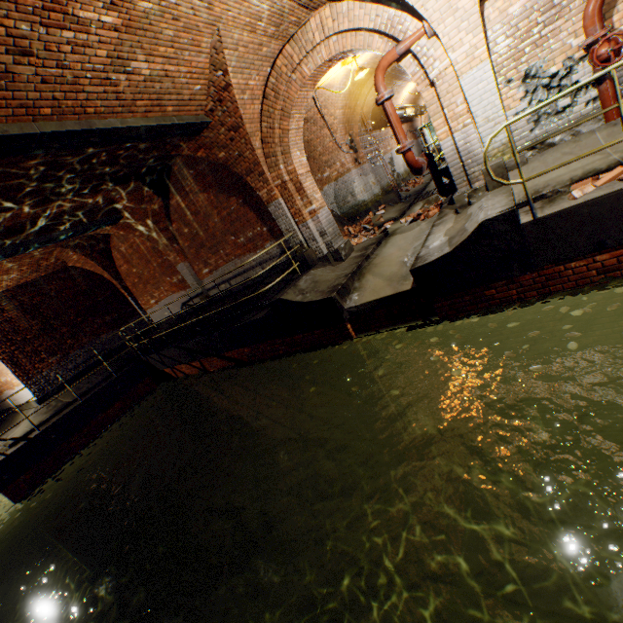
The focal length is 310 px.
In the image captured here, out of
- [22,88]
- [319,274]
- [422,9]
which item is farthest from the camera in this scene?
[319,274]

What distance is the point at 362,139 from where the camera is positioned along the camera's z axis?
13.7m

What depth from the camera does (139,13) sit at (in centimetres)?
399

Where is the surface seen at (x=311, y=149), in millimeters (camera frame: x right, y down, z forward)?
(-19, -6341, 12188)

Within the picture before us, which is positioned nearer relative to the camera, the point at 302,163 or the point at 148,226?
the point at 302,163

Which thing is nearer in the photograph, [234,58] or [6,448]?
[234,58]

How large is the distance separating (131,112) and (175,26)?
1.55m

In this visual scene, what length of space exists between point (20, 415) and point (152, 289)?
22.6ft

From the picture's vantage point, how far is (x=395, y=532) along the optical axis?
21.9 ft

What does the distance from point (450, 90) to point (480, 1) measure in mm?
1157

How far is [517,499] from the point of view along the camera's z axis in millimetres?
5816

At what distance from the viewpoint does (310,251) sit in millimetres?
8492

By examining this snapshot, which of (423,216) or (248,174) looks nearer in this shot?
(248,174)

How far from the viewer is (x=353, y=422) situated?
8.27m

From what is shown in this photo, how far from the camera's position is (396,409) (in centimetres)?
750

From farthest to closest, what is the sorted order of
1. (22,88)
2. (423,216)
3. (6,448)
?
(6,448) → (423,216) → (22,88)

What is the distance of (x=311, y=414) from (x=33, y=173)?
827 cm

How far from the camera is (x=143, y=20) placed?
413cm

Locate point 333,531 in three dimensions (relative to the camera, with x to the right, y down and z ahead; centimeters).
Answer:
(52, 525, 746)

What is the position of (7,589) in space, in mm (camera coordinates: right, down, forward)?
(-11887, 10860, 12172)

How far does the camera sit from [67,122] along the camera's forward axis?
4613 millimetres

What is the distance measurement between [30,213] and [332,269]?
285 inches

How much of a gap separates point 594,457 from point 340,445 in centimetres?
541
